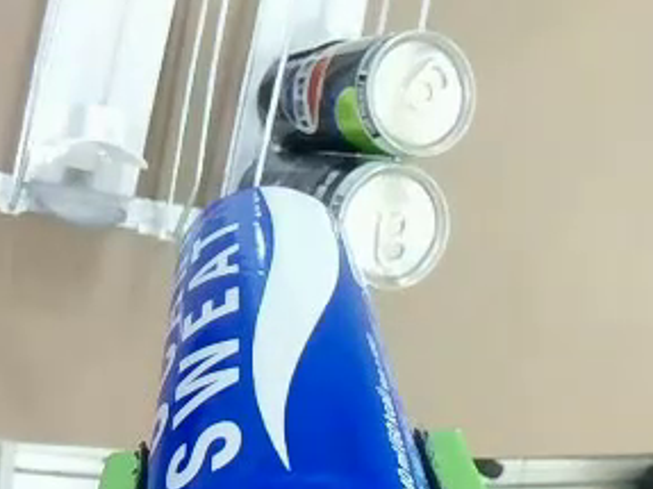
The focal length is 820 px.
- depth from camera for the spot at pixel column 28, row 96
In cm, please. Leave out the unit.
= 41.2
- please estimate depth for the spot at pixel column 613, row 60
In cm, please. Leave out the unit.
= 57.9
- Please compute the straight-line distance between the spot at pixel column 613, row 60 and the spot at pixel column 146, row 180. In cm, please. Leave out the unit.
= 35.5
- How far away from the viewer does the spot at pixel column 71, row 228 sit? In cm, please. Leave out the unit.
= 43.5
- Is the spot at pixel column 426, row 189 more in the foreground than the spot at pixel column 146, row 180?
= yes
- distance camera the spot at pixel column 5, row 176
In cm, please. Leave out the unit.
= 41.4
